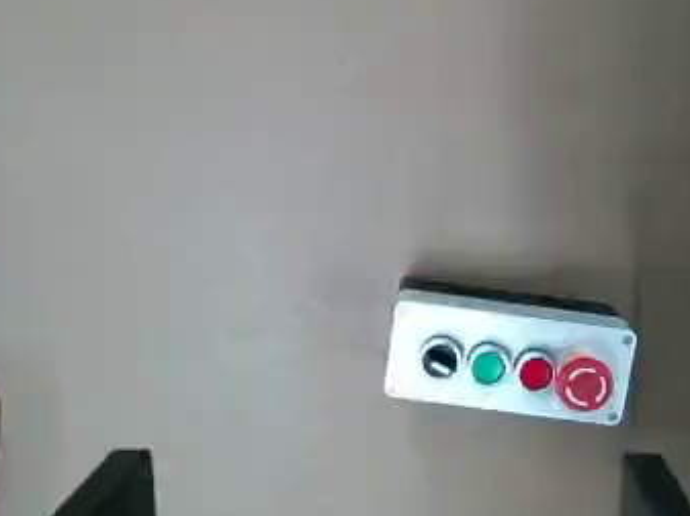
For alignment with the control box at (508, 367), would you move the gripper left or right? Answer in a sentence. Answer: From the hand's current position, the control box at (508, 367) is to the right.
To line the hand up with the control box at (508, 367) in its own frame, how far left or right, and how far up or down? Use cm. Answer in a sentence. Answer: It's 5.2 cm to the right and 10.8 cm down in the gripper's frame.
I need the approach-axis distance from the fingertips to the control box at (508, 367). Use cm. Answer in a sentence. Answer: Counting only the direction the gripper points, the control box at (508, 367) is ahead of the jaw tips by 38.3 cm.
